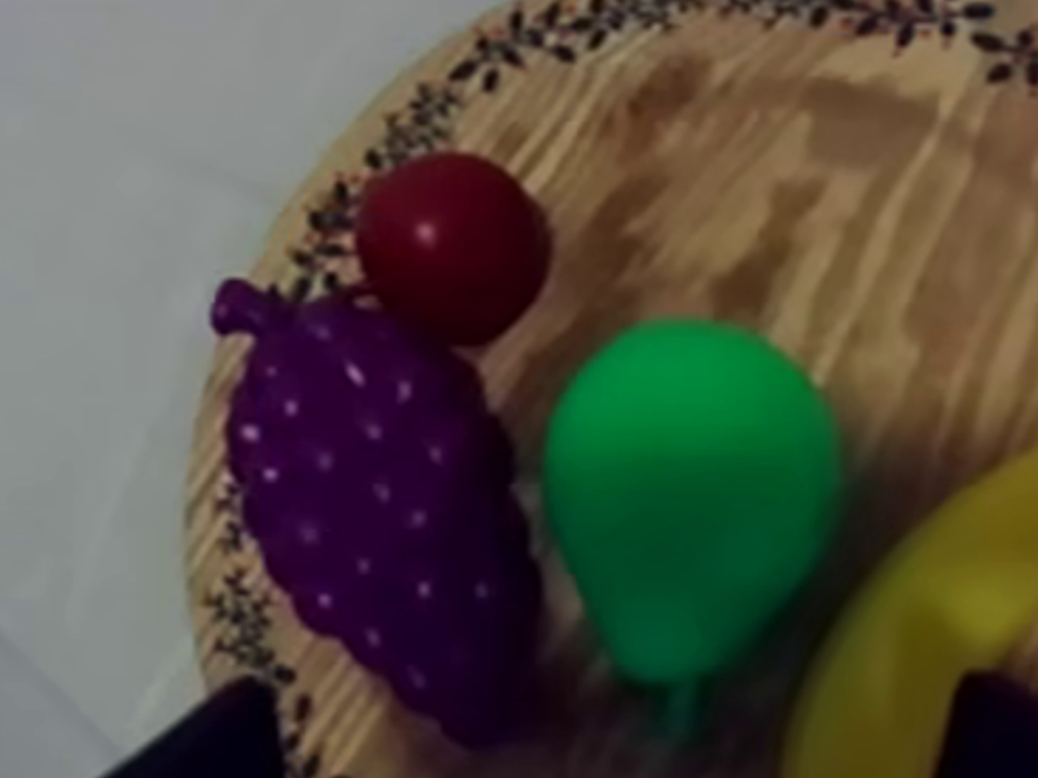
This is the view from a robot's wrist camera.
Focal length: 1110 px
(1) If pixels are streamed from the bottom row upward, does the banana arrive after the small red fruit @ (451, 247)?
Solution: no
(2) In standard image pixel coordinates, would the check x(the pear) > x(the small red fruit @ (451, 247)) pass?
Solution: yes
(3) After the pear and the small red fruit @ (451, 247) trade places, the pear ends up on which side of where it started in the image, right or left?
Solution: left
